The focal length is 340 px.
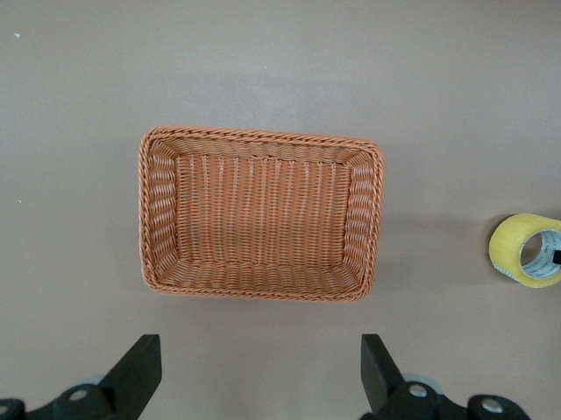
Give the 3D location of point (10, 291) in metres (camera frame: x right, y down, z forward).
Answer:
(-0.442, 0.127, 0.547)

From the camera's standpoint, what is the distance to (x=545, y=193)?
55.7 cm

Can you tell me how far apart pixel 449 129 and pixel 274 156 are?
0.278 metres

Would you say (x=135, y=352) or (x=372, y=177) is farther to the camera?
(x=372, y=177)

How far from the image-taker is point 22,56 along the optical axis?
0.491 m

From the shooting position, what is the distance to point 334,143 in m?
0.476

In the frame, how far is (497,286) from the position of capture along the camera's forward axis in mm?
579

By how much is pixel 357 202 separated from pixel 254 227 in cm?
16.6

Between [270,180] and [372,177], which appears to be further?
[270,180]

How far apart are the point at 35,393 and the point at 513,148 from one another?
894mm

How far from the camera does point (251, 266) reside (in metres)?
0.554

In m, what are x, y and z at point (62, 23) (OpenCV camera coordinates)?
(-0.318, -0.275, 0.485)

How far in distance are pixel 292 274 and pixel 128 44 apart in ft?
1.393

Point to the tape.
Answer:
(525, 248)

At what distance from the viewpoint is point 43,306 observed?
55.3cm

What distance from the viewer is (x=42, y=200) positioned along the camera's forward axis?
20.69 inches

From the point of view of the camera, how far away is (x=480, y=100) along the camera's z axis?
526 mm

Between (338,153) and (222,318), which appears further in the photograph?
(222,318)
